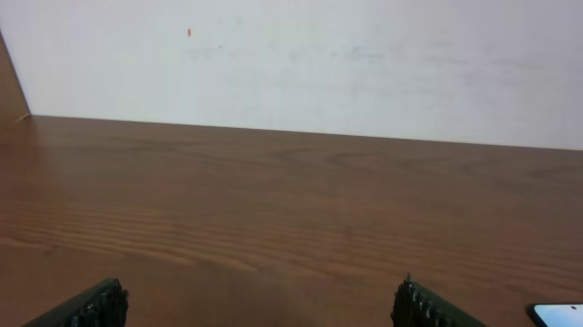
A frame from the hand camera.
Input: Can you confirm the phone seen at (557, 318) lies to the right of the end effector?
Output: yes
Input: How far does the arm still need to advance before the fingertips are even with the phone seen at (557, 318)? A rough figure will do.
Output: Something like 5 inches.
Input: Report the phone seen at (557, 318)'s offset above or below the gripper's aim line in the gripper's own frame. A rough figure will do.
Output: It's 6 inches down.
